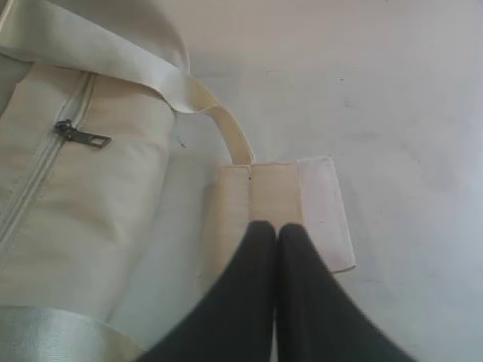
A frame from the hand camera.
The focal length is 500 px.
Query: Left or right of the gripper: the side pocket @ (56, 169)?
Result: Left.
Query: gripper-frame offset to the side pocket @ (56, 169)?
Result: 12.4 cm to the left; 5.2 cm down; 16.2 cm forward.
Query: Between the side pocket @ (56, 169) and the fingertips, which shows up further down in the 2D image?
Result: The fingertips.
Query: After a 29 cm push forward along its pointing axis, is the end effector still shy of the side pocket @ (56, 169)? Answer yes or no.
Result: No.
